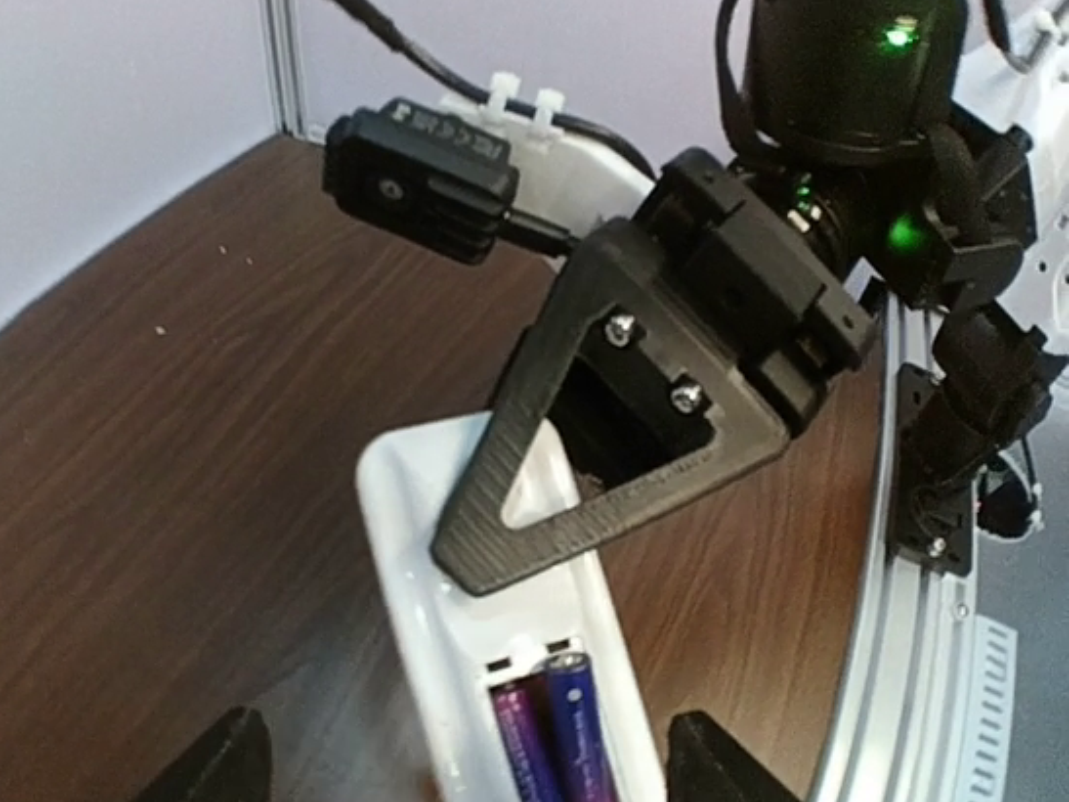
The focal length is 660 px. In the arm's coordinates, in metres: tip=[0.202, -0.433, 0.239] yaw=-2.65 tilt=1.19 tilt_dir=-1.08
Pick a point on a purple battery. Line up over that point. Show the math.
Purple battery: pixel (514, 711)
Where the gripper would land: (466, 787)
Gap right in the image ≈ 0.010 m
Gap up in the image ≈ 0.014 m
Image right, in the arm's axes = (cos(yaw), sin(yaw)) = (cos(-2.65), sin(-2.65)) = (-0.882, -0.472)
Image up, in the arm's axes = (-sin(yaw), cos(yaw)) = (0.472, -0.882)
Move = gap right * image right + gap up * image up = 0.010 * (-0.882, -0.472) + 0.014 * (0.472, -0.882) = (-0.002, -0.017) m
New position = tip + move = (0.202, -0.433) + (-0.002, -0.017) = (0.200, -0.450) m
Length of the move = sqrt((-0.002)^2 + (-0.017)^2) = 0.017 m
Already lined up (within 0.02 m)? 0.017 < 0.02, so yes
